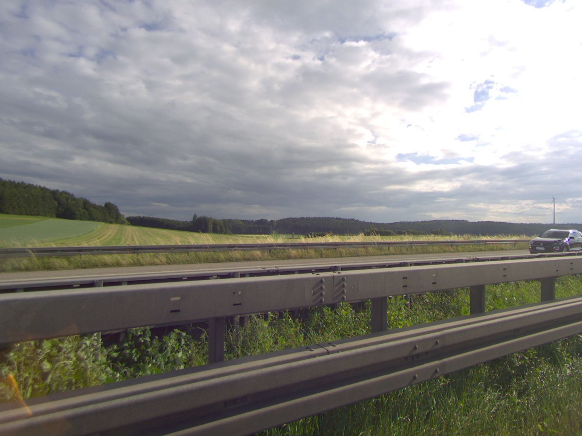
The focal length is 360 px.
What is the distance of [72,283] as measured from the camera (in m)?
9.36

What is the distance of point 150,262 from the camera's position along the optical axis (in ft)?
46.5

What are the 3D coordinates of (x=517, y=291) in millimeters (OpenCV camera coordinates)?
(3608, 1123, 5659)

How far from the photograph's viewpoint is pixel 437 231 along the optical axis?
24192 millimetres

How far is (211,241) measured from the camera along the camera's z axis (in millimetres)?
15943

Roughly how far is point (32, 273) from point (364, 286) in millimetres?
9875

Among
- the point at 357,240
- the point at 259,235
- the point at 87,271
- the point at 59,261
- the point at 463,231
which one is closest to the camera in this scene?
the point at 87,271

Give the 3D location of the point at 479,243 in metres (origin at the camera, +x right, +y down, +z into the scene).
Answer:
(13.74, 1.79, 25.86)

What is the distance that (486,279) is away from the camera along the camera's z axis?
322cm

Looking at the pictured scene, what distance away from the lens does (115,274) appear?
10.9m

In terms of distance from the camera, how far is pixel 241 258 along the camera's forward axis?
52.7 ft

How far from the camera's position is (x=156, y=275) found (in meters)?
10.9

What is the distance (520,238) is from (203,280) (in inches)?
1116

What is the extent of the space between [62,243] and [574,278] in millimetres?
15288

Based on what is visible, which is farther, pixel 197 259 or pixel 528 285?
pixel 197 259

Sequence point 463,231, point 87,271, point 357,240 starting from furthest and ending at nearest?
point 463,231 → point 357,240 → point 87,271

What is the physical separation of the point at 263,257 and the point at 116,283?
7.73 metres

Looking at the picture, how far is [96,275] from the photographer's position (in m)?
10.4

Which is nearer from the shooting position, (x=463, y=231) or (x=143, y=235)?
(x=143, y=235)

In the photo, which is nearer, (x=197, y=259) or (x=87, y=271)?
(x=87, y=271)

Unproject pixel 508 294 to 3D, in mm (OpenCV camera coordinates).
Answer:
(3387, 1151, 5524)

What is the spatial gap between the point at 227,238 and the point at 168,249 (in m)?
3.34

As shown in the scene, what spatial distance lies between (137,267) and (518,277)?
38.2ft
